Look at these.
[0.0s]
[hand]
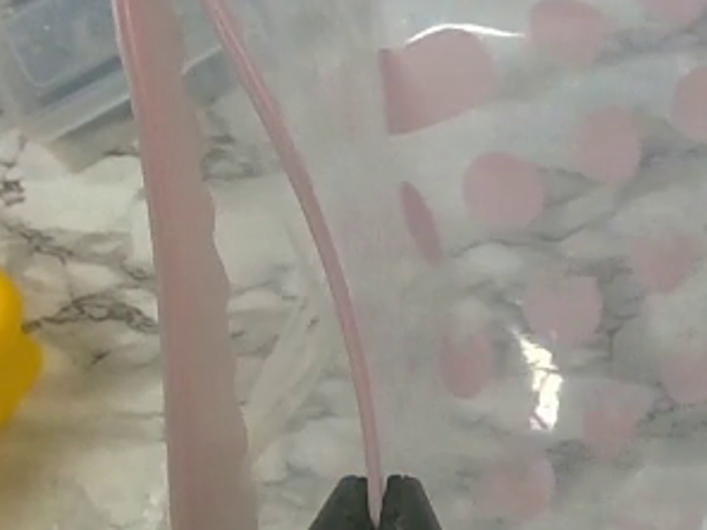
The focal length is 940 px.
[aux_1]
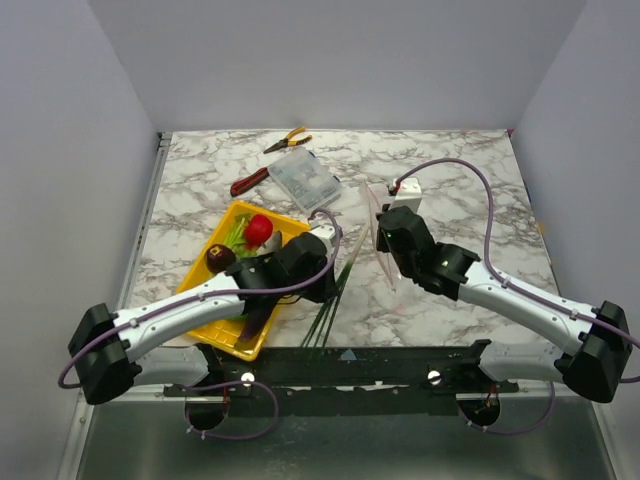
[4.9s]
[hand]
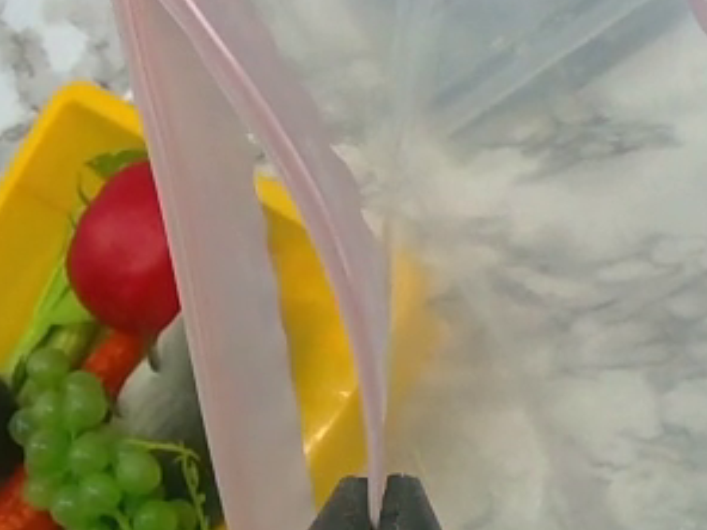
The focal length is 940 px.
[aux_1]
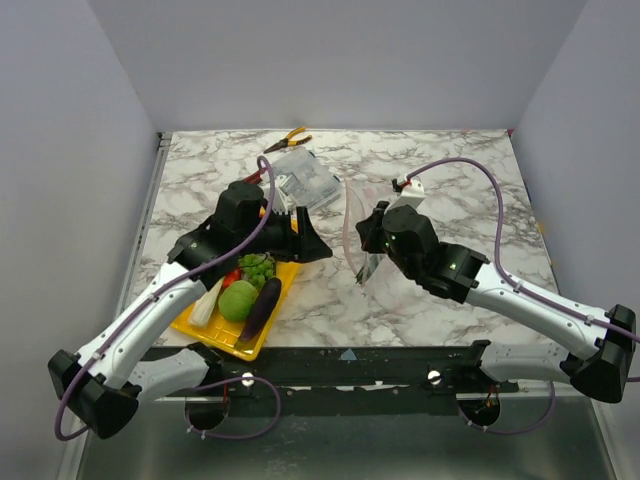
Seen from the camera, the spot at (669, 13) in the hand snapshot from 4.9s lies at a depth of 42.1 centimeters.
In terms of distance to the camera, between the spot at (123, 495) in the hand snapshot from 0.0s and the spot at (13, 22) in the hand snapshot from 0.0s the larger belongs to the spot at (13, 22) in the hand snapshot from 0.0s.
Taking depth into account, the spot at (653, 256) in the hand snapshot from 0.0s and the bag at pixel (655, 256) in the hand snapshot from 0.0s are 0.1 centimeters apart.
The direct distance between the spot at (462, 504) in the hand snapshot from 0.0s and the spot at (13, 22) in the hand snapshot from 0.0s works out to 26.8 centimeters.
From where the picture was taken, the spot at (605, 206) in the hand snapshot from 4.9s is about 40.5 centimeters away.
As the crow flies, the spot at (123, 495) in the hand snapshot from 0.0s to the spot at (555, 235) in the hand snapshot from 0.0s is 19.4 centimeters.
